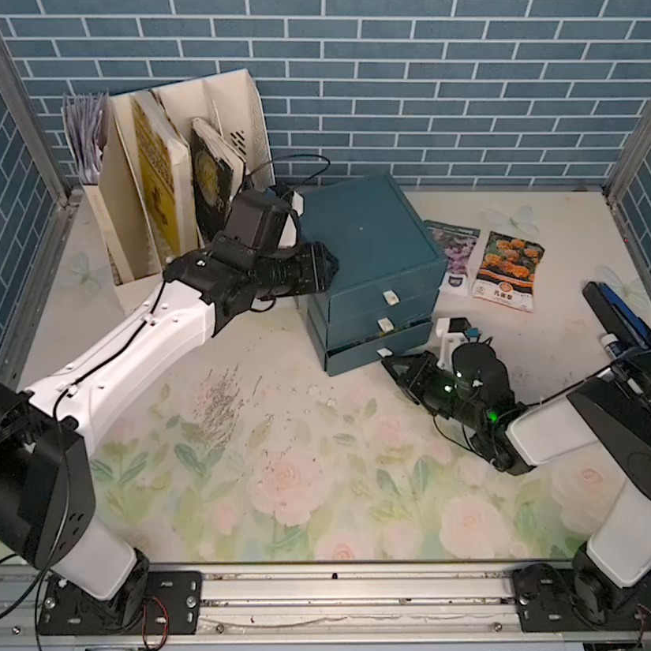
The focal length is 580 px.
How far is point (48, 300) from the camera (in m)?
1.062
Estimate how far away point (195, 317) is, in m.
0.557
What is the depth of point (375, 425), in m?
0.914
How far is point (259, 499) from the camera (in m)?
0.841
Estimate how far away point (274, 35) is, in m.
1.002
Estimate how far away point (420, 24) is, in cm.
98.8
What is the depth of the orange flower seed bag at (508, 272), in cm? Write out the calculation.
True size ≈ 11.3 cm
Opposite edges: (478, 262), (538, 281)
Apparent size = √((538 − 478)² + (281 − 262)²) = 63 px
Distance = focal length × true size / apparent size = 580 × 11.3 / 63 = 104.0 cm
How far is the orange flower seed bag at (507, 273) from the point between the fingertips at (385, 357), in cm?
32.2
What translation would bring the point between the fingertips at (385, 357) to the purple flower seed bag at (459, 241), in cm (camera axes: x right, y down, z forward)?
16.9, -18.7, 19.9
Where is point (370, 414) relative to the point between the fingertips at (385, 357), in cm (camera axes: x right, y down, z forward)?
-2.5, 8.8, -1.3
